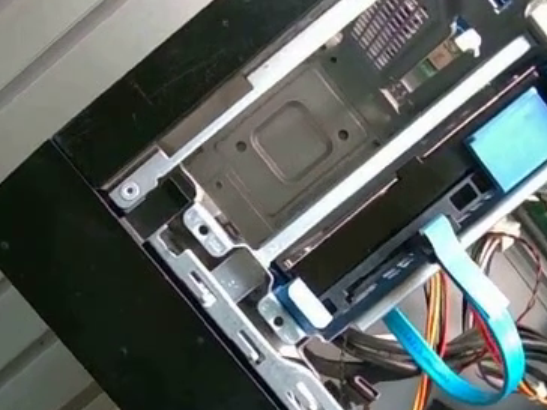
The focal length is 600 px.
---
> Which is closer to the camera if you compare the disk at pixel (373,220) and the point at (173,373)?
the point at (173,373)
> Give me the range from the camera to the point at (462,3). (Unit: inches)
approximately 8.5 in
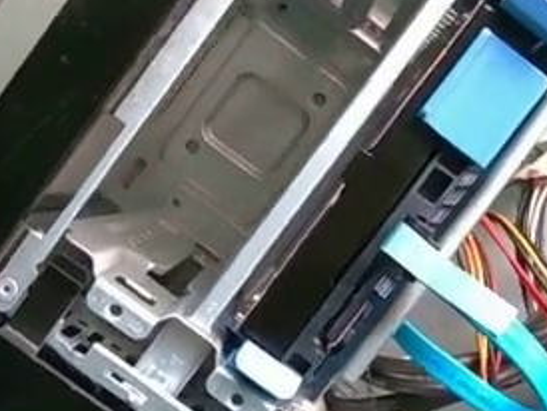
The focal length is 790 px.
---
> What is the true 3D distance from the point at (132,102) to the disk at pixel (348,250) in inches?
approximately 2.4 in
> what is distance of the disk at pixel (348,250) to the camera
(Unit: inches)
approximately 7.5 in
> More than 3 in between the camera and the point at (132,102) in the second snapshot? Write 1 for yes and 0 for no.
1
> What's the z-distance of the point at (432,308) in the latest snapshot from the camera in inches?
approximately 13.5 in
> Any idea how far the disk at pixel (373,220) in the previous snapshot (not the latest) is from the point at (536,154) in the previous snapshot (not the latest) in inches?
approximately 2.1 in
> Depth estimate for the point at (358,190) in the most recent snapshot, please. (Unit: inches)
approximately 7.5 in
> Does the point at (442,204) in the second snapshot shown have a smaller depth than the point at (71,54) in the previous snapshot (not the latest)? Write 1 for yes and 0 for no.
1
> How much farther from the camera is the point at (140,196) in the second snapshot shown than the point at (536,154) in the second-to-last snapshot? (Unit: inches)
6.1 in
